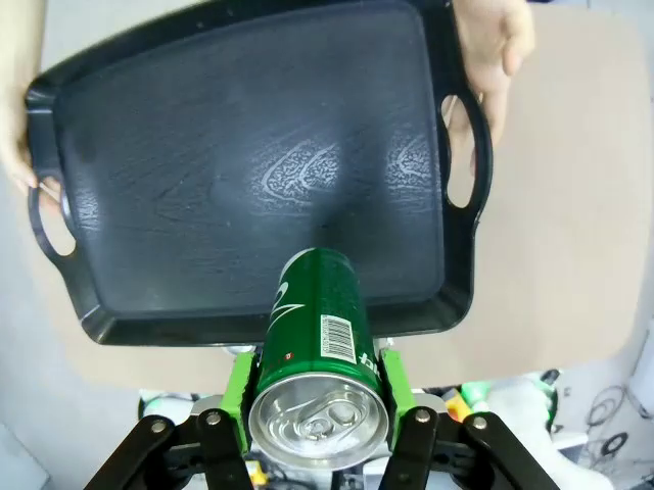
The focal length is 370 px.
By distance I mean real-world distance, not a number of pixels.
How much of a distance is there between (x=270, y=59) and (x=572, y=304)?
56.9cm

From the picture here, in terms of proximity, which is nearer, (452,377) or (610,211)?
(610,211)

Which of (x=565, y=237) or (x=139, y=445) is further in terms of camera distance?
(x=565, y=237)

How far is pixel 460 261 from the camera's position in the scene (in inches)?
11.68

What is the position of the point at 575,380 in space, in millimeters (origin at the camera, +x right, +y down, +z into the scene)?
(1327, 672, 1605)

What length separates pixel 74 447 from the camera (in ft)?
8.007

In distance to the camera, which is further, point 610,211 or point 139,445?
point 610,211

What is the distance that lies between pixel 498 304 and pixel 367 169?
0.365m

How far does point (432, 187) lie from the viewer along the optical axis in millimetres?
294

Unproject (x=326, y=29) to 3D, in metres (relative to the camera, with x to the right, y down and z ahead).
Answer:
(-0.001, -0.177, 0.256)

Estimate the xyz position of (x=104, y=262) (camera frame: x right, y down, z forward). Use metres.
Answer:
(-0.236, 0.009, 0.346)

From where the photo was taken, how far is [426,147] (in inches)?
11.16

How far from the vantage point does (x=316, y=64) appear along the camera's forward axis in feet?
0.879

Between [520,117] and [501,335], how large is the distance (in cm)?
33.8

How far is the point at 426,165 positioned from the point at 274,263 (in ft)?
0.509

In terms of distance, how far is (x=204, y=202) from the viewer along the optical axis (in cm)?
31.4

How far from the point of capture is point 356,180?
0.297 m

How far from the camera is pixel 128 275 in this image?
0.349 meters

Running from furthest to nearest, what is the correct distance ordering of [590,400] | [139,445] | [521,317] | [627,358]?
1. [590,400]
2. [627,358]
3. [521,317]
4. [139,445]

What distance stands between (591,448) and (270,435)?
2728 millimetres

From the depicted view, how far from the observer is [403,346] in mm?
578

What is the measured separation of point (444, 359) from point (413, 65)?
1.537 ft

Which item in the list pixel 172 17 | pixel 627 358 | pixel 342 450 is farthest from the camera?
pixel 627 358
